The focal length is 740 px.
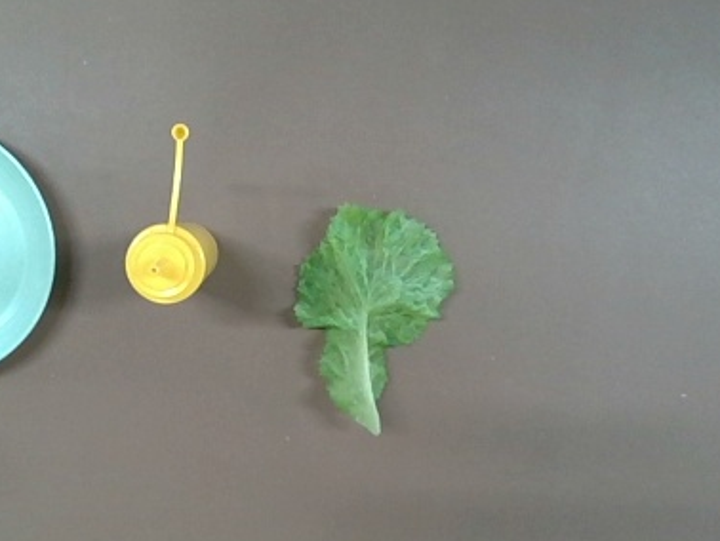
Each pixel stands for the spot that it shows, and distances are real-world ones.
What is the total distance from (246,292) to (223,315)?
0.084 feet

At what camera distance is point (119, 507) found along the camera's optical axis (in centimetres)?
57.3

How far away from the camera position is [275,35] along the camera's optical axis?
0.57m

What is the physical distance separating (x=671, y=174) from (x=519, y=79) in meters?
0.14

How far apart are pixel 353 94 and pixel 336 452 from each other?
11.16 inches

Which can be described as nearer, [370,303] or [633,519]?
[370,303]

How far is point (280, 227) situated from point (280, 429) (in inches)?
6.39

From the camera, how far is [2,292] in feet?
1.78

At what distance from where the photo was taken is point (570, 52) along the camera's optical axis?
601mm

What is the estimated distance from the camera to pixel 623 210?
61.4 centimetres

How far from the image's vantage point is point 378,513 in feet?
1.98

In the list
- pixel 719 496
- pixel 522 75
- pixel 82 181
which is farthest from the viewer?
pixel 719 496

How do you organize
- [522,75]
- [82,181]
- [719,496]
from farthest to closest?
1. [719,496]
2. [522,75]
3. [82,181]

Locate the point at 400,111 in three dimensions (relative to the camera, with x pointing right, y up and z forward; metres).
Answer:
(0.029, 0.121, 0.587)

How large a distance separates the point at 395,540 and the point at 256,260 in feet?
0.85

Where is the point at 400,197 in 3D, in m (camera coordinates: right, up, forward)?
(0.030, 0.056, 0.591)

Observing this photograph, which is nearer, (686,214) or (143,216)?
(143,216)

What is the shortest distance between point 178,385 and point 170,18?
28.3cm

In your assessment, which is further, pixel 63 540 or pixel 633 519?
pixel 633 519

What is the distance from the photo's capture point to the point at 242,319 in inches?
22.80

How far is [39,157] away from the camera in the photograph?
1.807 feet

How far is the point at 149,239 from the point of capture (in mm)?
422

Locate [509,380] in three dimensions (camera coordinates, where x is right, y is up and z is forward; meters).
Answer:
(0.119, -0.090, 0.611)
